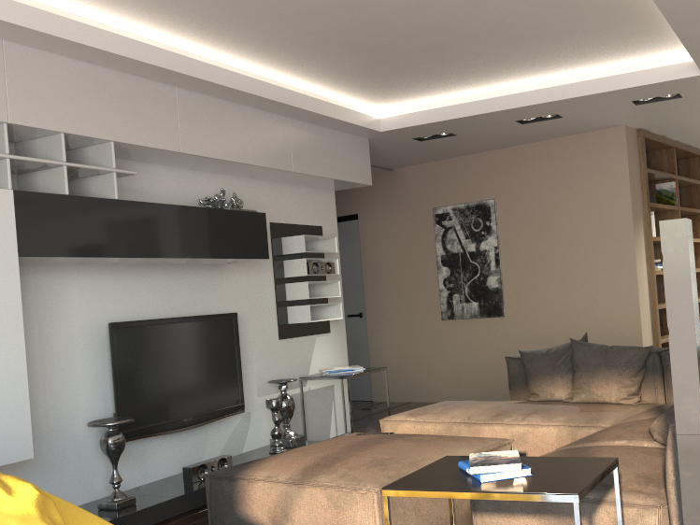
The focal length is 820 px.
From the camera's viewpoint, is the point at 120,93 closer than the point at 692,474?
No

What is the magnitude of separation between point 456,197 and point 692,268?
246 inches

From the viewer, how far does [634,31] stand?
508cm

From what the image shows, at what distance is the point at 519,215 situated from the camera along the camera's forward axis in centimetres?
785

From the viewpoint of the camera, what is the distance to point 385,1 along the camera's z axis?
441cm

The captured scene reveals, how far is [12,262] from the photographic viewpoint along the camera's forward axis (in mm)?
4127

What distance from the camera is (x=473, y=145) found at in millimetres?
7698

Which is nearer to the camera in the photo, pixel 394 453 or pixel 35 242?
pixel 394 453

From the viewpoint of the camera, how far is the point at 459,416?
4753 millimetres

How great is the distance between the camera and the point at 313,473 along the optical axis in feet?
11.6

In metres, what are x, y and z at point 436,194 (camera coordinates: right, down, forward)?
(0.90, -0.70, 8.49)

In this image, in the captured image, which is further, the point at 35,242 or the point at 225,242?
the point at 225,242

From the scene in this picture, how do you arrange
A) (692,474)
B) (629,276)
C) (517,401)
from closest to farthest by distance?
(692,474) < (517,401) < (629,276)

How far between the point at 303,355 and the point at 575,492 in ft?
15.3

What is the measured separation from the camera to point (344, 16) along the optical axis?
4.62 meters

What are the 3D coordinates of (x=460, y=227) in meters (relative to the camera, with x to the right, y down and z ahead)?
(1.12, -0.36, 8.27)

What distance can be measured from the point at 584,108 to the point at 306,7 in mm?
2835

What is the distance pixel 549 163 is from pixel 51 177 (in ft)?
15.3

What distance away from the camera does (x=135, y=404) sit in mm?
4992

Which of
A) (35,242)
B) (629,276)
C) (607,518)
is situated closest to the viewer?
(607,518)

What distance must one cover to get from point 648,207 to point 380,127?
101 inches

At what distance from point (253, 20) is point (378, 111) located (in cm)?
244

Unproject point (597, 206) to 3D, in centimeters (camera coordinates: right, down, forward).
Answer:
(225, -51, 731)
